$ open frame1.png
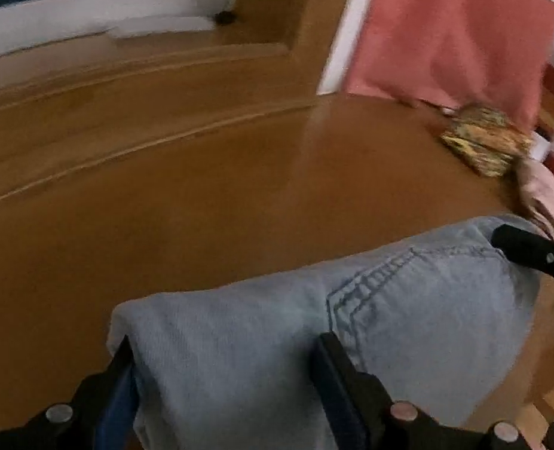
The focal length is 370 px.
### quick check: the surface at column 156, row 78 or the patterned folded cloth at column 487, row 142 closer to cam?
the surface at column 156, row 78

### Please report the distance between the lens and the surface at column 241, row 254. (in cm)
27.7 cm

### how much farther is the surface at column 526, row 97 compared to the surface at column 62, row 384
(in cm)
45.7 cm

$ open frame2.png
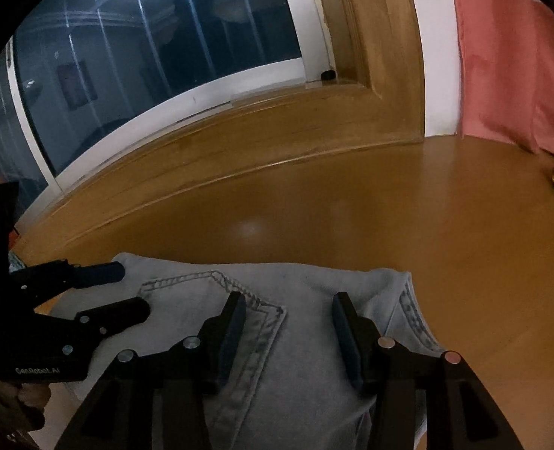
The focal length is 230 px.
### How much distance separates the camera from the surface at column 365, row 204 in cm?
21.0 cm

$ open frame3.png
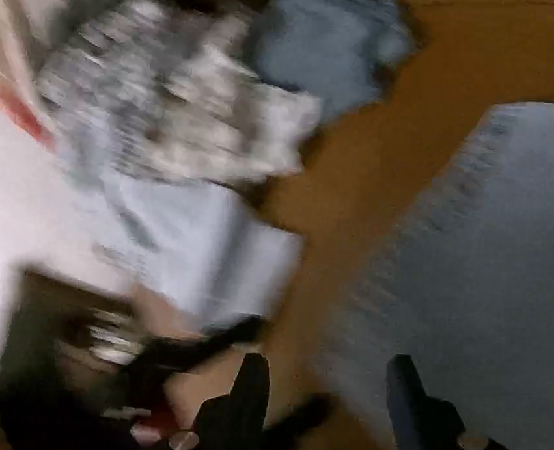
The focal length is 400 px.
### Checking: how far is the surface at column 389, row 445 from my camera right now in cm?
20.5 cm

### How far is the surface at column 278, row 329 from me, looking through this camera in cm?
31.6 cm

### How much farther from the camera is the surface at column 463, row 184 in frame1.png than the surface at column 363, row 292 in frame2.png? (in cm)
36.2 cm

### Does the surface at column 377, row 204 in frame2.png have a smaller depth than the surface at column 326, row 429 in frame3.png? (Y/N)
Y

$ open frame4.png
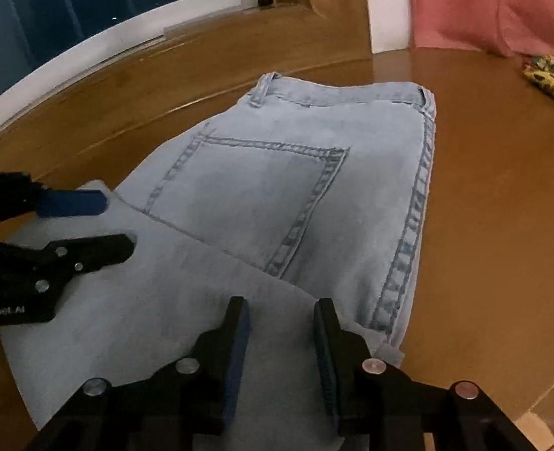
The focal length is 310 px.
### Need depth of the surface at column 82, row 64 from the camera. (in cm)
34.7 cm

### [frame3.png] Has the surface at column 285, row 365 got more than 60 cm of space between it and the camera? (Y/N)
N

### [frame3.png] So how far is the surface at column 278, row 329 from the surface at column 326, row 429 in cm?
9.5 cm

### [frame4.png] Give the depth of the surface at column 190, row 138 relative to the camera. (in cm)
21.5 cm

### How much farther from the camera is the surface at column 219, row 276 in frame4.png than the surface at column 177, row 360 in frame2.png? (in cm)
7.0 cm

